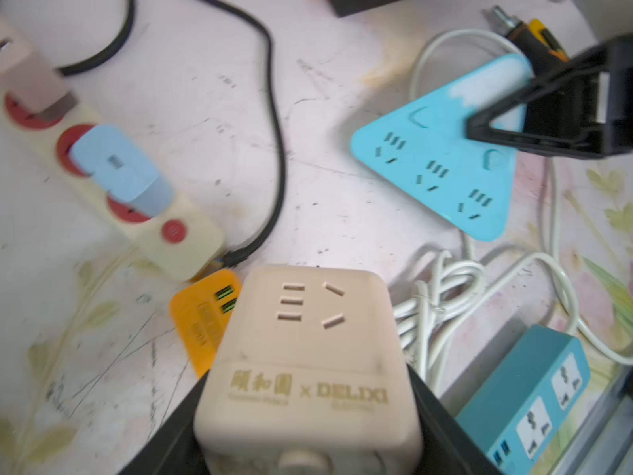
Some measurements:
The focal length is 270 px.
distance from camera to point <358, 419>, in cm? Return JSON.

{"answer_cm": 6.2}

Okay, point <362, 206> versus point <239, 308>: which one's closer to the camera? Return JSON.

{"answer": "point <239, 308>"}

What is the Euclidean distance between point <551, 177> and point <362, 206>, in cm? Return JSON.

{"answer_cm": 24.4}

Any idea how far point <123, 47> is from point <82, 202>, in cm? Return JSON.

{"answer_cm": 13.6}

At what distance from the camera does point <82, 202> appear, in cm? Return JSON.

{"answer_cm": 19.8}

what is distance of point <551, 177> to the camera
(Unit: cm) Return JSON.

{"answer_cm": 32.1}

